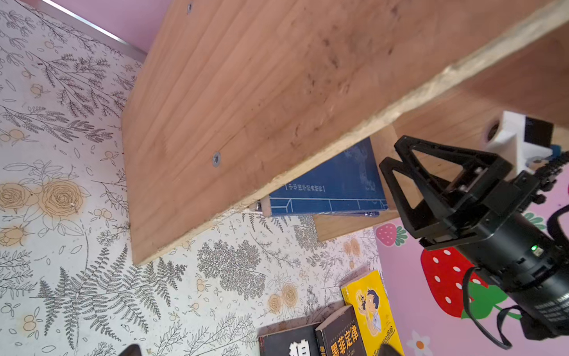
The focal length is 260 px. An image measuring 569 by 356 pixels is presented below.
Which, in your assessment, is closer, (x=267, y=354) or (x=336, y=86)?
(x=336, y=86)

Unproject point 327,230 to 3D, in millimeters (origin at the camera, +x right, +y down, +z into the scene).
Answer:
(88, 108, 559)

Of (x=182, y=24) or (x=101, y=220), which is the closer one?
(x=182, y=24)

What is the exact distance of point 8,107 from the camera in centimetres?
27.3

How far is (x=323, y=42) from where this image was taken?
132 mm

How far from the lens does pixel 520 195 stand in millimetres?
203

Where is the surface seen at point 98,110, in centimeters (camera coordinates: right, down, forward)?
(-25.0, -8.4, 34.1)

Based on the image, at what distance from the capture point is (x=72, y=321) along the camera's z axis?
0.779 feet

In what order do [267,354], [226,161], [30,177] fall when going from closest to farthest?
[226,161]
[30,177]
[267,354]

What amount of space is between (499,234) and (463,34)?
0.179m

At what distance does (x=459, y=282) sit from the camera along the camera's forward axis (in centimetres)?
64.3

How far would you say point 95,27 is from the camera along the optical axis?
39.8 centimetres

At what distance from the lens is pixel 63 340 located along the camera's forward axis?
22.7 centimetres

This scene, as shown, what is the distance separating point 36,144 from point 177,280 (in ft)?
0.718

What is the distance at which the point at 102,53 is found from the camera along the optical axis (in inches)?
14.82

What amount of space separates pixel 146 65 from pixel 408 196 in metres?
0.311

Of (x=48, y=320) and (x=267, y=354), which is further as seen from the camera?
(x=267, y=354)

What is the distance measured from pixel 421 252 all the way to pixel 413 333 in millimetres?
198

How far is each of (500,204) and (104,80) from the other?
1.516 feet

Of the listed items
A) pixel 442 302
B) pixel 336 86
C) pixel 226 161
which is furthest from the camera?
pixel 442 302

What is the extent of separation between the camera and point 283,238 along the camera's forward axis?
1.617ft

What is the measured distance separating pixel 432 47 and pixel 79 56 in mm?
430

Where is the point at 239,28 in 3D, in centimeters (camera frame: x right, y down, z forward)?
(-3.0, -8.9, 17.7)
